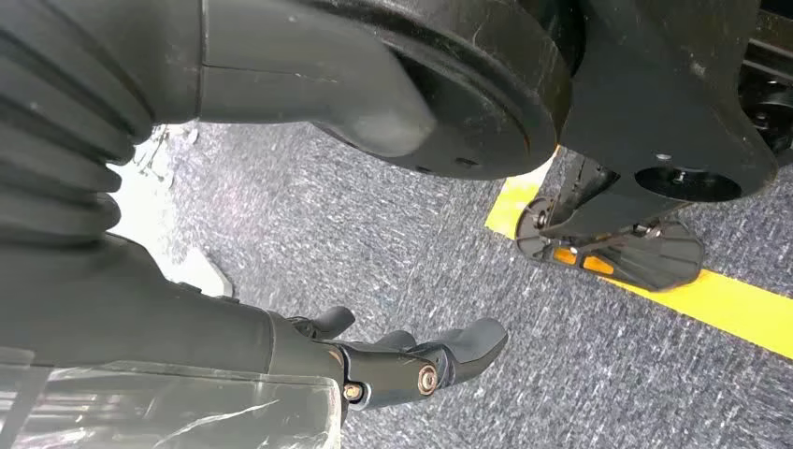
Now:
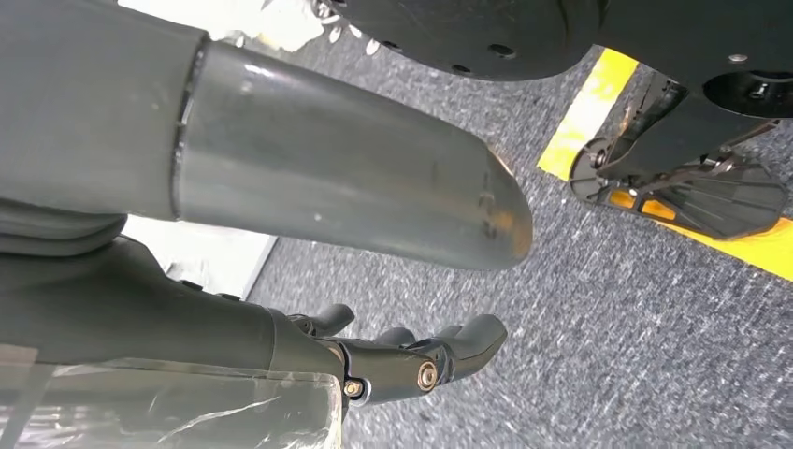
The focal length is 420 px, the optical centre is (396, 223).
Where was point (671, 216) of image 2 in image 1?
[610, 271]
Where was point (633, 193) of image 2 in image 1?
[574, 251]
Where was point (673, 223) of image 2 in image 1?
[612, 277]
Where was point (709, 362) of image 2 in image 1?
[659, 412]
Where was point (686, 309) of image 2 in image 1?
[633, 359]
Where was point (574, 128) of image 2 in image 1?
[517, 191]
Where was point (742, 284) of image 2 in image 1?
[678, 333]
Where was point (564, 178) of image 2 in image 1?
[510, 236]
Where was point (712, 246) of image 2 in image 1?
[648, 298]
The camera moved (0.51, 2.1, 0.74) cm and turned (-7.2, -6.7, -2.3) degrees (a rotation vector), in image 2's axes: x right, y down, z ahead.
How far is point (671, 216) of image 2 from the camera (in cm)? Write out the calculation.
In image 1: (610, 271)
Lens distortion: small
Corrected for the turn = (610, 271) rotated by (7.2, 6.7, 2.3) degrees = (673, 230)
Disparity in y = 230 - 216 = 14 px
Pixels from centre = 230 - 223 = 7 px
Depth = (focal length * move down - pixels from centre * move ahead) / disparity = (420 * 2.1 - 7 * 0.74) / 14 = (882 - 5.18) / 14 = 876.82 / 14 = 62.6 cm
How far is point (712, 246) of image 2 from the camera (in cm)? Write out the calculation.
In image 1: (648, 298)
Lens distortion: small
Corrected for the turn = (648, 298) rotated by (7.2, 6.7, 2.3) degrees = (713, 260)
Disparity in y = 260 - 246 = 14 px
Pixels from centre = 260 - 223 = 37 px
Depth = (focal length * move down - pixels from centre * move ahead) / disparity = (420 * 2.1 - 37 * 0.74) / 14 = (882 - 27.38) / 14 = 854.62 / 14 = 61.0 cm
